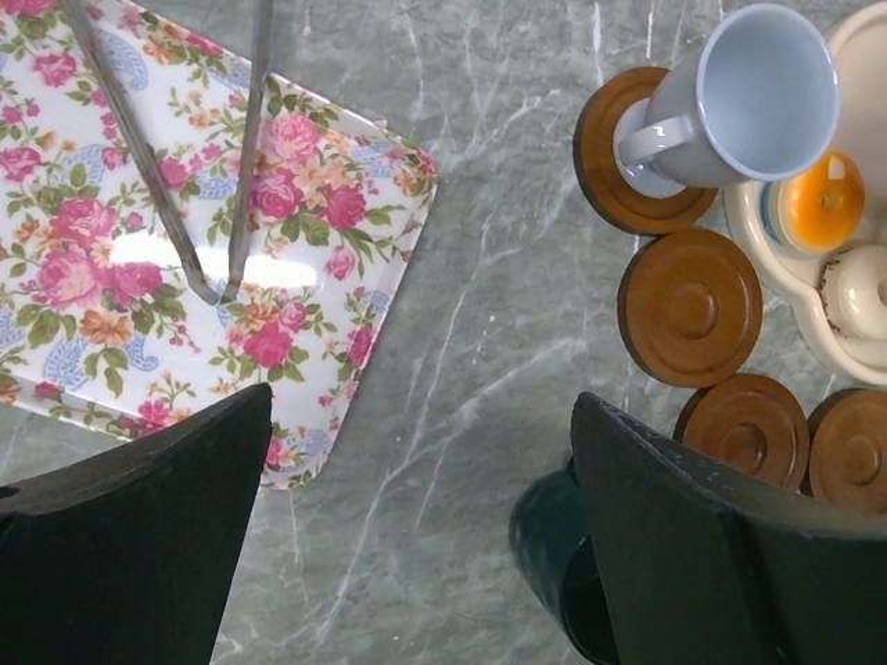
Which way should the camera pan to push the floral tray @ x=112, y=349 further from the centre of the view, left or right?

Right

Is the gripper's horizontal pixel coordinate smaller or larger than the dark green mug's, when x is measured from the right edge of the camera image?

Larger

